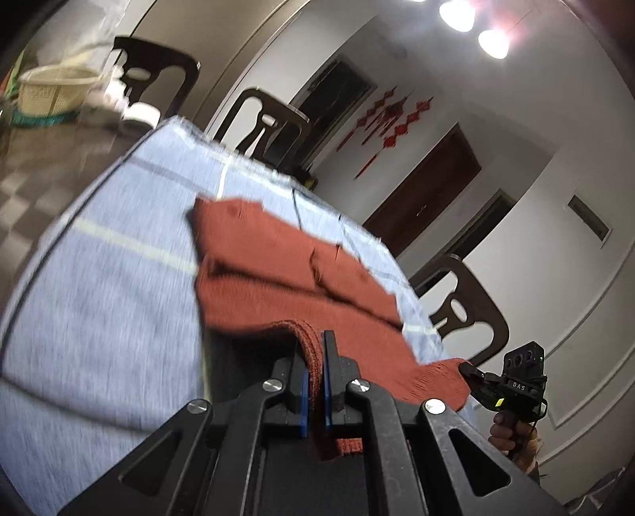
### i need the depth for the surface at 417,256
Reply in plain English.
The distance between the lens and the surface at 417,256 is 3.11 m.

### At what distance from the camera does the surface at 289,166 appear? Reply in plain English.
The scene depth at the surface at 289,166 is 3.64 m.

### How far is the surface at 373,197 from me, looking through this camera? Reply in plain English.
The image puts the surface at 373,197 at a depth of 2.57 m.

